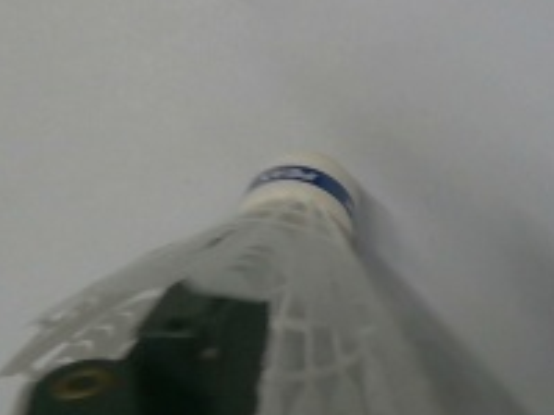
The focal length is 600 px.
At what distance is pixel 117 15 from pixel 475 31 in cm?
11.0

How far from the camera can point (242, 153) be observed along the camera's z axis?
169mm

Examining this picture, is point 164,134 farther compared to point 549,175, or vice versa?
point 164,134

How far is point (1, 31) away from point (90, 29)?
0.03 m

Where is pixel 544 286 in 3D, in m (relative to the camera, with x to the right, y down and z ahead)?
(0.065, 0.019, 0.137)

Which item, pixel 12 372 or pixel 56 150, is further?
pixel 56 150

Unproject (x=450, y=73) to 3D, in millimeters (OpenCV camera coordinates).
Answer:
(50, -39, 171)

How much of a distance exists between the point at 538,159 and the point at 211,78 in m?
0.10

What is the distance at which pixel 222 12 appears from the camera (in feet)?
0.63

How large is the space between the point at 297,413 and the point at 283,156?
74mm

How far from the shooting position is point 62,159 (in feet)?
0.58

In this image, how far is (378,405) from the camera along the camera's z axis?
4.58 inches

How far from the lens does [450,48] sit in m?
0.17

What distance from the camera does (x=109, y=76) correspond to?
18.8cm

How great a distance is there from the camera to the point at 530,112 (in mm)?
160

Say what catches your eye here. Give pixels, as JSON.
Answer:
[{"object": "white feather shuttlecock", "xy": [314, 325]}]

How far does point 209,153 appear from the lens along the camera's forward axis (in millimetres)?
170
